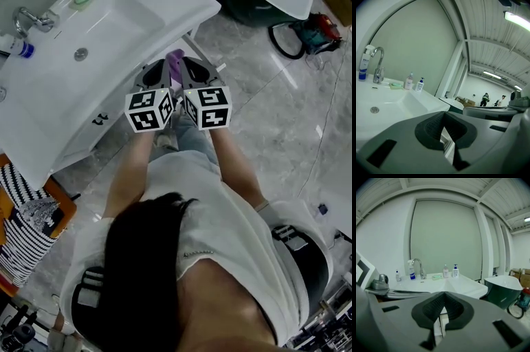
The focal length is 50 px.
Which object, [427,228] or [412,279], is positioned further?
[427,228]

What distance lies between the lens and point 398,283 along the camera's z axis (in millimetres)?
503

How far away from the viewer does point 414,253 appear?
78.9 cm

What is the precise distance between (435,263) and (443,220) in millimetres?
852

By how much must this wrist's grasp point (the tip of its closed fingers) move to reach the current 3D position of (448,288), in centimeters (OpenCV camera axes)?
(5.6, 17.9, 36.3)

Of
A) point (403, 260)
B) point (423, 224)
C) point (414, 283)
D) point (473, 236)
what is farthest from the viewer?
point (473, 236)

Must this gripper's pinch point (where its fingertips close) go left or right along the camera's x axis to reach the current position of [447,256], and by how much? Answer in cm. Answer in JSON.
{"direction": "right", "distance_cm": 7.1}

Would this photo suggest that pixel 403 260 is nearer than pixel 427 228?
Yes

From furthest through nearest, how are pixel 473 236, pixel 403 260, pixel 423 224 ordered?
pixel 473 236 → pixel 423 224 → pixel 403 260

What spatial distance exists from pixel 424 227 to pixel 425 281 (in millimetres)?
889

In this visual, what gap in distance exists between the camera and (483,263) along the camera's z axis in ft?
3.51

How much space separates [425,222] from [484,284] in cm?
157.3

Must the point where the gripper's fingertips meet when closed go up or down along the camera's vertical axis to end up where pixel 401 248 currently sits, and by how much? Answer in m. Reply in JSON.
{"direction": "up", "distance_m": 0.282}

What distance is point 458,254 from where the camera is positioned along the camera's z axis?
94.1 centimetres

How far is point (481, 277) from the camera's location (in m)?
1.13

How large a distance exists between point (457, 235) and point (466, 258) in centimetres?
51.0

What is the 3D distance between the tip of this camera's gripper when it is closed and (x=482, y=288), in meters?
0.33

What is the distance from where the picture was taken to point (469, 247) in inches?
38.52

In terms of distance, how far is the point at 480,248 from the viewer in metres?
1.04

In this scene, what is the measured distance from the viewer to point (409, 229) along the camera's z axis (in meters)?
0.71

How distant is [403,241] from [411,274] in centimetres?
47.0

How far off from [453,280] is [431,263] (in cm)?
47.4

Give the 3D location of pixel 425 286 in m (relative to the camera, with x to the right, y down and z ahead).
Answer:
(-0.203, 0.247, 0.539)

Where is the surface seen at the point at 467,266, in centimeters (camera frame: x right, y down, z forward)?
(51.2, 3.2, 101.3)

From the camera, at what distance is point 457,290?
343 millimetres

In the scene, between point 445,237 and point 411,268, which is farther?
point 445,237

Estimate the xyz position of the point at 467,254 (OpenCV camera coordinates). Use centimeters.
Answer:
(50.9, -22.4, 98.4)
